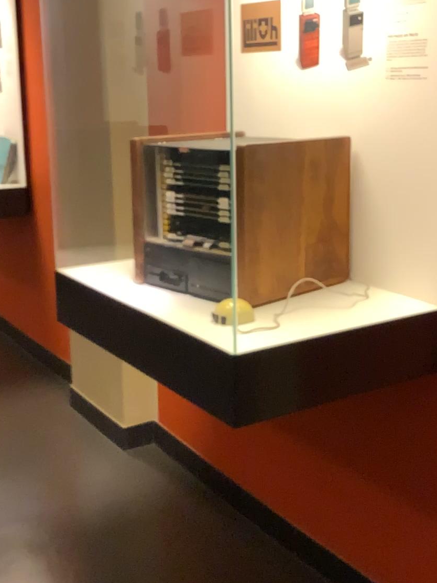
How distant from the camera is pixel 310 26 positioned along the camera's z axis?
85.8 inches

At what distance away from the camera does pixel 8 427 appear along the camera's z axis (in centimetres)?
358

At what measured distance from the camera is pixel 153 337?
1.91m

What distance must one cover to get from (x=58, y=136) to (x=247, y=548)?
175 cm

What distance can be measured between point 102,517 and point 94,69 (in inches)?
62.0

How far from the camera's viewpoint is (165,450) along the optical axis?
330 centimetres

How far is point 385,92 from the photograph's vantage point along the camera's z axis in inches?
77.9

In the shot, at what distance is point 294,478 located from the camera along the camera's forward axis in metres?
2.58

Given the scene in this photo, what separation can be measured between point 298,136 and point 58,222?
1.54 meters

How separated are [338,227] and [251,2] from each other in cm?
78

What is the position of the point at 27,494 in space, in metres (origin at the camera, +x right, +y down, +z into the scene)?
(-0.66, 0.70, 3.00)

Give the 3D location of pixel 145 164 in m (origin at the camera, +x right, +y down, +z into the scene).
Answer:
(-0.18, -0.32, 2.11)

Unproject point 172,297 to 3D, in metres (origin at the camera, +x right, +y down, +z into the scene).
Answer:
(-0.11, 0.01, 2.02)

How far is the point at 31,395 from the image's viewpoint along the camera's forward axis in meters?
3.92

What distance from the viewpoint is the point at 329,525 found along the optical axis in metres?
2.46

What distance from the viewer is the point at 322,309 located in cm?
190

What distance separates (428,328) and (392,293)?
0.14 metres
